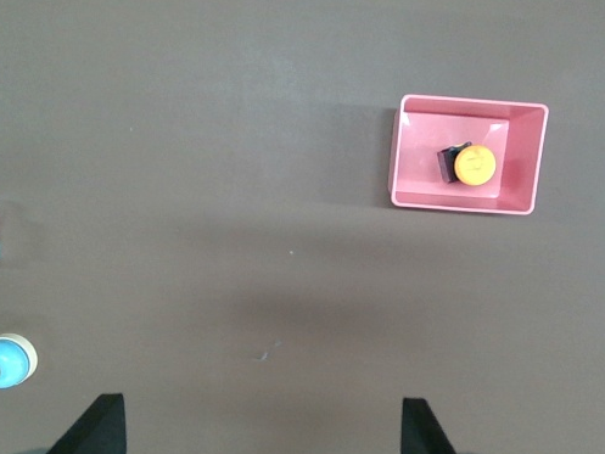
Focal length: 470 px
Prompt: Quick check: how far is the spot at pixel column 286, row 46 from the spot at pixel column 360, row 275? [centimetres]
Response: 27.2 cm

Prompt: In this picture, how far from the camera is the spot at pixel column 593, row 330? [centimetres]
Response: 56.5 cm

Prompt: How far away does the spot at pixel column 379, row 178 sit from the point where this was shot? [centimetres]
Response: 54.0 cm

Prompt: How far are the spot at pixel column 570, row 152 and the spot at pixel column 593, row 330 from each other? [centimetres]
Response: 21.7 cm

Prompt: Give me the depth of the spot at pixel column 286, row 46. [centimetres]
Response: 51.9 cm

Prompt: 30 cm — is the spot at pixel column 67, row 141 closer than that to the camera? (yes/no)
Response: No

